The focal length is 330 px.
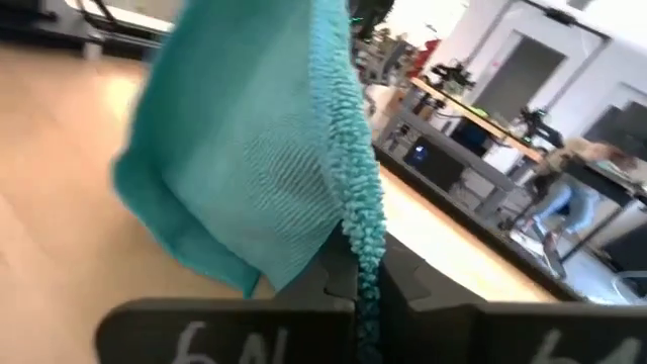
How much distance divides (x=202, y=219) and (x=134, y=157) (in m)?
0.054

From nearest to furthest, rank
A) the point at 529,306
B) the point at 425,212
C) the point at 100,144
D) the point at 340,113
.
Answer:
1. the point at 529,306
2. the point at 340,113
3. the point at 100,144
4. the point at 425,212

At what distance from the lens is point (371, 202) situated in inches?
3.60

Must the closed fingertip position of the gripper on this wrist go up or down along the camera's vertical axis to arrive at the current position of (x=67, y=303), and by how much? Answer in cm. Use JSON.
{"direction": "down", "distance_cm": 3.8}

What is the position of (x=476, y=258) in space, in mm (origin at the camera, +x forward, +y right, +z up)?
(399, 187, -93)

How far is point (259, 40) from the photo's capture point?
0.146m

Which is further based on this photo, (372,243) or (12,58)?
(12,58)

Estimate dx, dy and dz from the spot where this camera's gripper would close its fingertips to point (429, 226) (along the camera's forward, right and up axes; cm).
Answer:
(30.5, 12.2, -3.7)

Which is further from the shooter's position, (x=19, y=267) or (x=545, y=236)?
(x=545, y=236)

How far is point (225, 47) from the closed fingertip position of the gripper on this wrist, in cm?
11.1

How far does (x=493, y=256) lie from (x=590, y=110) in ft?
13.755

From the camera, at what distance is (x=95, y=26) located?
0.354m

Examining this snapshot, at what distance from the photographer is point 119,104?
0.309m

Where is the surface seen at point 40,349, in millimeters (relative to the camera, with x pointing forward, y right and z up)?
(133, -117, -68)

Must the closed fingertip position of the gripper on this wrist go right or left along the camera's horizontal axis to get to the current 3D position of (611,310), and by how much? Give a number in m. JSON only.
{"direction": "right", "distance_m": 0.019}

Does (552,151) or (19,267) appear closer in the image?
(19,267)

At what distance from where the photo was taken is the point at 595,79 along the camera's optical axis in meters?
3.435

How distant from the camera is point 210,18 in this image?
0.152 metres

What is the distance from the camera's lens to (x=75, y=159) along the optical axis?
226mm

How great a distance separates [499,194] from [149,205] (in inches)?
120.82

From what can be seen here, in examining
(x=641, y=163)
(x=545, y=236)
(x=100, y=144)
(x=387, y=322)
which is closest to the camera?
(x=387, y=322)

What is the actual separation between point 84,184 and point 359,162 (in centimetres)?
20.5

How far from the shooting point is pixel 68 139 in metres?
0.239

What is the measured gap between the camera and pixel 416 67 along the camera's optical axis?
3.552 m

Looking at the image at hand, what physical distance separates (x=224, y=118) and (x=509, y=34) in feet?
14.087

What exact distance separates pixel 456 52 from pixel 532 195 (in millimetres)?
1801

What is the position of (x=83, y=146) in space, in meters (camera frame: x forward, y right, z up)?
(0.241, -0.180, 0.028)
